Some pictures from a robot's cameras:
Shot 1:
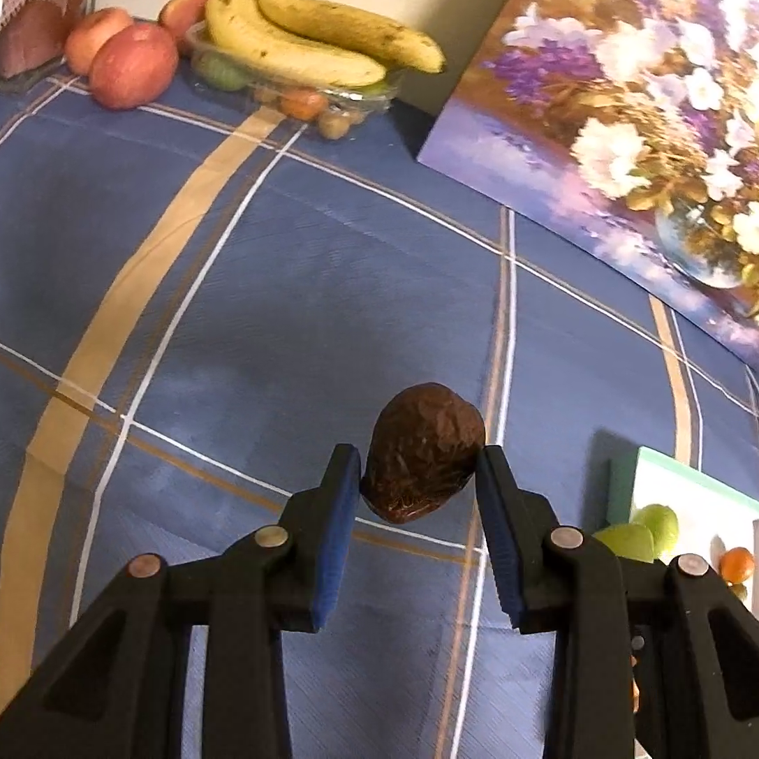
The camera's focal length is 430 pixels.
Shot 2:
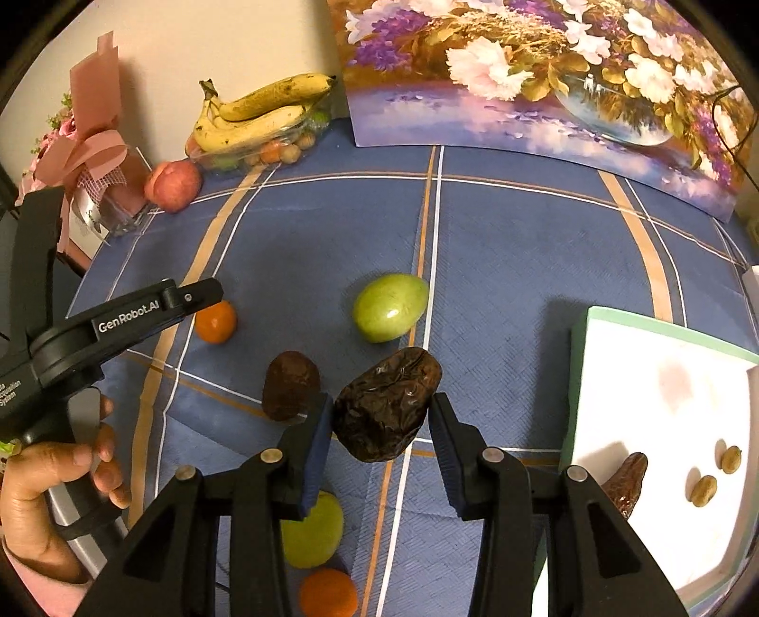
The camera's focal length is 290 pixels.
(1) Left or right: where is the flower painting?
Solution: right
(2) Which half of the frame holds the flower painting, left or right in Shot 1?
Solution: right
